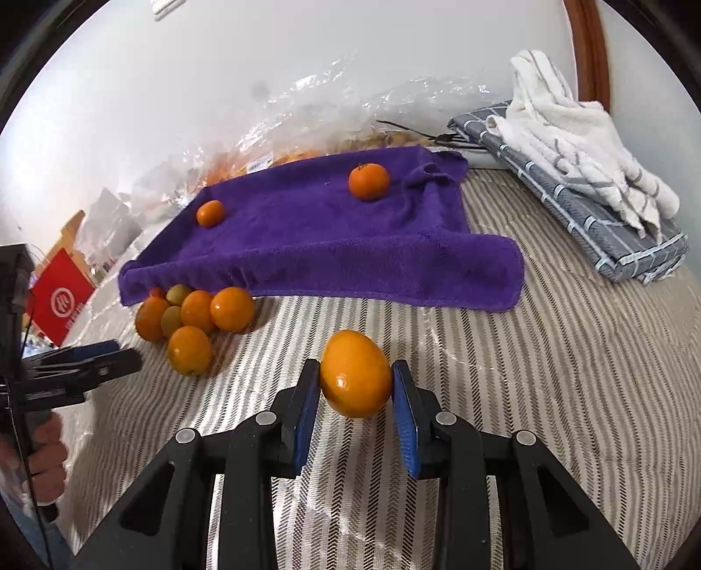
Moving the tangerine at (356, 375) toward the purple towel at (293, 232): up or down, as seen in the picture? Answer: up
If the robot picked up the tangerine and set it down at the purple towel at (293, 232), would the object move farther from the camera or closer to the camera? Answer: farther
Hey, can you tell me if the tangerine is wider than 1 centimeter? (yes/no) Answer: Yes
